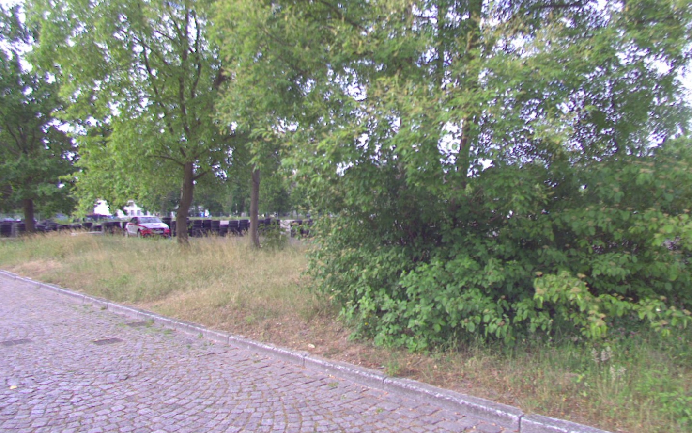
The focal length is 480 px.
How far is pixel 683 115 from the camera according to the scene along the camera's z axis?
5.17 meters

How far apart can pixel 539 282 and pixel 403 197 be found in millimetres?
1875

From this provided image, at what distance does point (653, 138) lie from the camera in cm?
514

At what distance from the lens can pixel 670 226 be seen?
4245 millimetres

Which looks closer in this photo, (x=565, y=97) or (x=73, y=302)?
(x=565, y=97)

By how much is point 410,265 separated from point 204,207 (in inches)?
665

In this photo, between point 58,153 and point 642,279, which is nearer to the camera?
point 642,279

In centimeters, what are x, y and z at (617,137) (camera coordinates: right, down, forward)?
(399, -113, 688)

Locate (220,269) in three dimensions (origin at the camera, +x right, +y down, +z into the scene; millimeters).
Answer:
(-2746, 1125, 10768)

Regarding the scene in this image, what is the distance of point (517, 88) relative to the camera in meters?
3.90

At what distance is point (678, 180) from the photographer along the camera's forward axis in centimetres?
445

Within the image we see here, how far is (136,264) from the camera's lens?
39.3 feet

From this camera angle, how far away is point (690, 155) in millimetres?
5182

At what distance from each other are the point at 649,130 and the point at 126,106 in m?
10.4

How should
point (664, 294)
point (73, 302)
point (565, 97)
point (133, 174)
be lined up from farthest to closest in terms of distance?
1. point (133, 174)
2. point (73, 302)
3. point (664, 294)
4. point (565, 97)

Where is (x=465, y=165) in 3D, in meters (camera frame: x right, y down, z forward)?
(1.07, -0.44, 4.26)

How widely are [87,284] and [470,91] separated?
960 cm

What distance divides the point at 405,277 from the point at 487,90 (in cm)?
252

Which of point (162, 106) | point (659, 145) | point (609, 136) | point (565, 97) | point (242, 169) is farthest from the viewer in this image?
point (242, 169)

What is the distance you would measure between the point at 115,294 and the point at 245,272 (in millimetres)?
2338

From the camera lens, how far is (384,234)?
243 inches

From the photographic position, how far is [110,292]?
9295mm

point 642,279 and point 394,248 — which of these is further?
point 394,248
